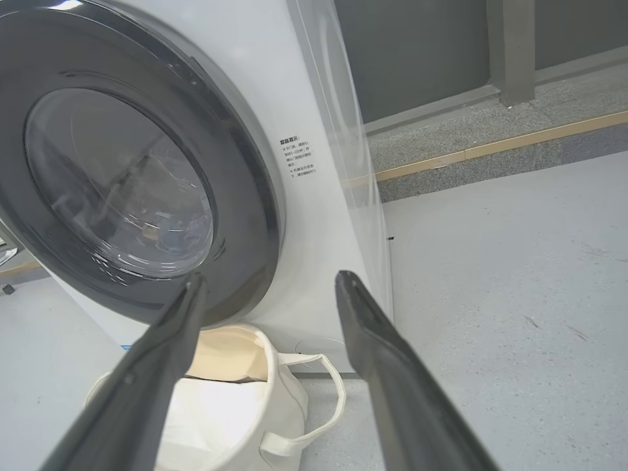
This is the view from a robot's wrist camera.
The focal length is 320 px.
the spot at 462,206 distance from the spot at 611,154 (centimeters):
41.2
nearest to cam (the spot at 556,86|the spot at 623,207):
spot at 623,207
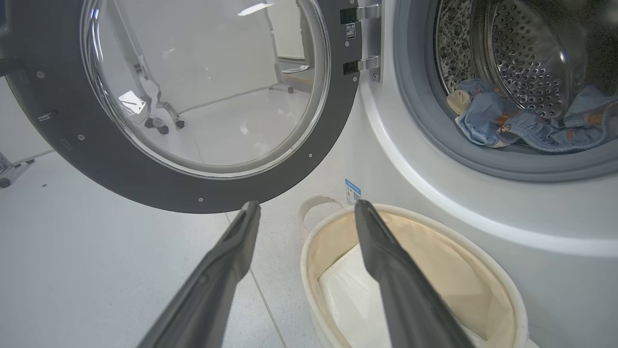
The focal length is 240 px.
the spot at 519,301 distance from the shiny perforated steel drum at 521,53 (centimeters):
49.5
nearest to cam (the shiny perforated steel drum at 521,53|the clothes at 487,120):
clothes
